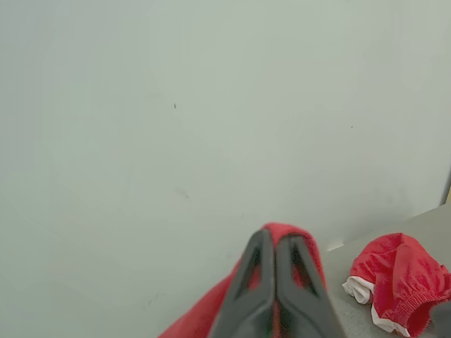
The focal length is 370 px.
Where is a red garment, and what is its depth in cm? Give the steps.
Location: (413, 280)
Opposite edges: (381, 318), (429, 255)
Apparent size = sqrt((429 - 381)^2 + (318 - 255)^2) = 79 px
Actual size: about 11.2 cm
Distance from the camera = focal length * actual size / apparent size = 370 * 11.2 / 79 = 52.5 cm
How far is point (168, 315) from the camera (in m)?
0.80
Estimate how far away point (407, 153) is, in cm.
129.5
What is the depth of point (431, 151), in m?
1.43
